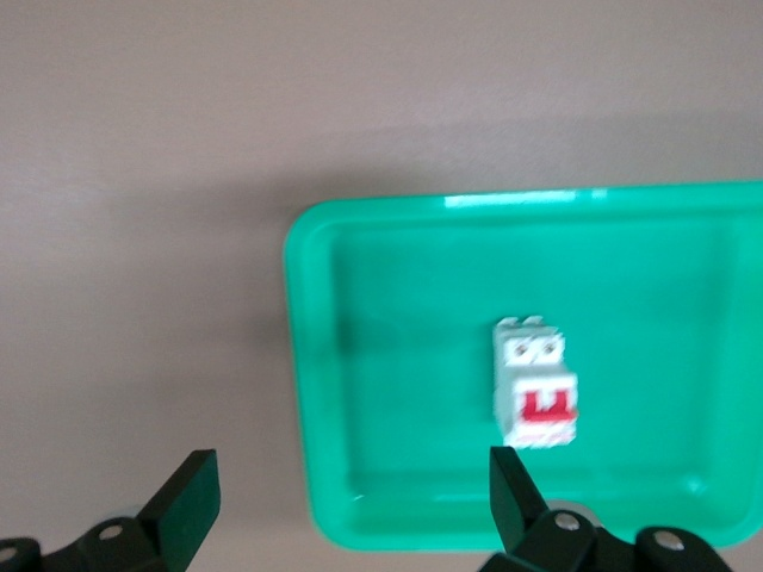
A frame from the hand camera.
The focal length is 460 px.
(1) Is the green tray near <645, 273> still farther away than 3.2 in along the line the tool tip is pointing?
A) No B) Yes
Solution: B)
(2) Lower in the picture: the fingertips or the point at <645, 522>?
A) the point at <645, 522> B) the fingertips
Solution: A)
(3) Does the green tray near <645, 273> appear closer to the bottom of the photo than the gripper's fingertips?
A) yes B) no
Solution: B)
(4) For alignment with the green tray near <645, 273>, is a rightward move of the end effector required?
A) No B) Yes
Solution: B)
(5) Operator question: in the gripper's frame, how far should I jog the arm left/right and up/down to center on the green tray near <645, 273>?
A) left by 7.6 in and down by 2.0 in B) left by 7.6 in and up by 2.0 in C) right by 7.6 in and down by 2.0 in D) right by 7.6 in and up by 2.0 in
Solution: D)
